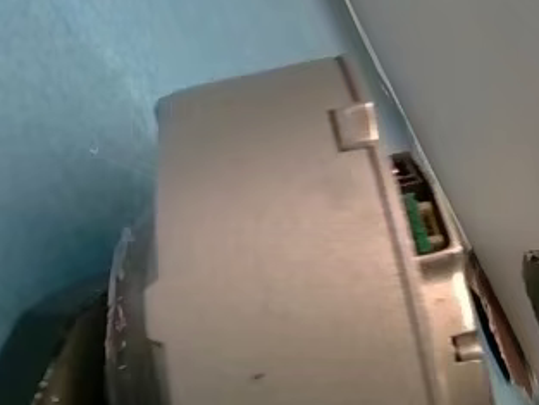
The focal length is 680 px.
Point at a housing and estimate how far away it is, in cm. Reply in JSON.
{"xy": [295, 343], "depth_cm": 7.4}
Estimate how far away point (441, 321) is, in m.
0.081
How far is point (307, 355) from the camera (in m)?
0.074
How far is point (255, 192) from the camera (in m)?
0.083
